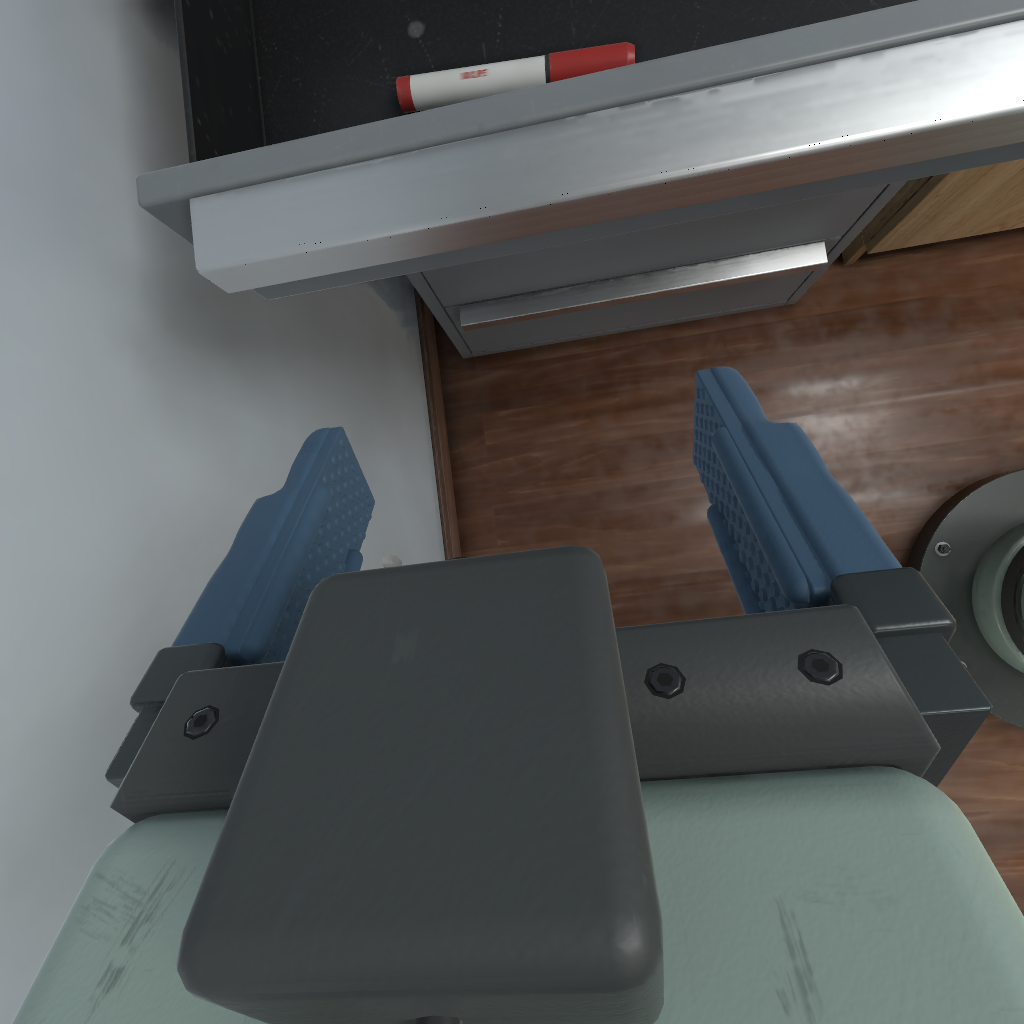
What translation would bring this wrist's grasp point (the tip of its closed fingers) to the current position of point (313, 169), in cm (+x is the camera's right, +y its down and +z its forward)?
(-8.9, -13.0, 8.6)

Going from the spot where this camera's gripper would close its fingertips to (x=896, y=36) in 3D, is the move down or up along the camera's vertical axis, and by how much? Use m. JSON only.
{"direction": "up", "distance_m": 0.163}

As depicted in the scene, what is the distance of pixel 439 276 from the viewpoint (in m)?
0.821

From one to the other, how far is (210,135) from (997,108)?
1.162ft

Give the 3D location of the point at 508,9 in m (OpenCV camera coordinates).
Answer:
(-0.002, -0.300, 0.331)

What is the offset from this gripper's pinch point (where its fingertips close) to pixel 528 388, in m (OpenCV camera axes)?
(0.032, -0.240, 1.013)

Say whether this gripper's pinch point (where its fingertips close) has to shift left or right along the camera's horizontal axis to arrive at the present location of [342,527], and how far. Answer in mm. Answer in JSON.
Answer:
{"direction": "left", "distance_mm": 47}

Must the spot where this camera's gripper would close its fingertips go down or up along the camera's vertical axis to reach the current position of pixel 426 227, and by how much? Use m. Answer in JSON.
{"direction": "up", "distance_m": 0.102}

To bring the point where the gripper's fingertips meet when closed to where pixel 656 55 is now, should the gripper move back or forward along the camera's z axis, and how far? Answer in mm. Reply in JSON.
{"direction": "forward", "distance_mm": 162}

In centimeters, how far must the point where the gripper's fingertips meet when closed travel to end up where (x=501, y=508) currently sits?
101.0

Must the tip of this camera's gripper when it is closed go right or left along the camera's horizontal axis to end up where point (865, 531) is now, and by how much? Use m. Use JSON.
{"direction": "right", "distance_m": 0.056}

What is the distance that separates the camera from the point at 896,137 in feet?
0.710

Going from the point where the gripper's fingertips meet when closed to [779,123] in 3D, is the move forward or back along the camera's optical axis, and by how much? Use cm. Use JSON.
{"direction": "forward", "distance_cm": 6.3}

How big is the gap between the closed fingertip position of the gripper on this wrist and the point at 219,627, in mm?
89

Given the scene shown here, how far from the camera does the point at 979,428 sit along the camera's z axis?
3.463 ft

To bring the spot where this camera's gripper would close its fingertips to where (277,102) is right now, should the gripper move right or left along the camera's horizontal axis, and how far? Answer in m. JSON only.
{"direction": "left", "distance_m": 0.149}

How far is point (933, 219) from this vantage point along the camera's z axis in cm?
91.5

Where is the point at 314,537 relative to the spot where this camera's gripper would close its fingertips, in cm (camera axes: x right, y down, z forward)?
(-4.6, 2.6, -3.3)

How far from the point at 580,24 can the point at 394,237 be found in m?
0.207

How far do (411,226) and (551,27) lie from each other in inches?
7.77
